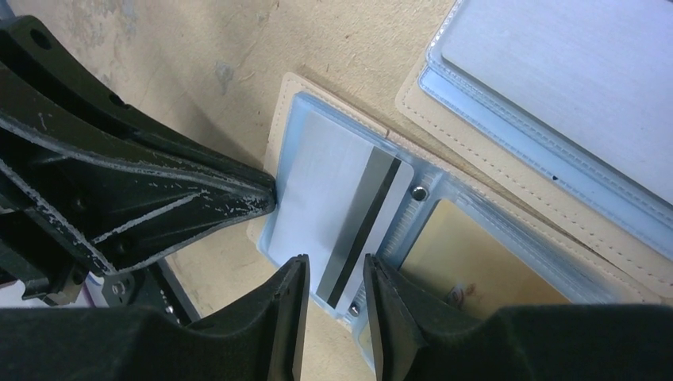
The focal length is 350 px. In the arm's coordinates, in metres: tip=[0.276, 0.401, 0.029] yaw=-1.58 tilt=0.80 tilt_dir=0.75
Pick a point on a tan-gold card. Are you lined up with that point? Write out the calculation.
Tan-gold card: pixel (469, 254)
Spot straight below the gripper: (360, 264)
Gap right in the picture: about 0.049 m
Gap up in the picture: about 0.015 m
Picture right, in the arm's axes = (cos(yaw), sin(yaw)) = (cos(-1.58), sin(-1.58)) = (-0.009, -1.000)
Picture up, in the arm's axes = (-sin(yaw), cos(yaw)) = (1.000, -0.009)
Move = gap right * picture right + gap up * picture up = 0.049 * (-0.009, -1.000) + 0.015 * (1.000, -0.009) = (0.015, -0.049) m
Target = tip + move = (0.276, 0.401) + (0.015, -0.049) = (0.291, 0.352) m
Distance to move = sqrt(0.015^2 + (-0.049)^2) = 0.051 m
Lined up (within 0.02 m)? 0.051 >= 0.02, so no
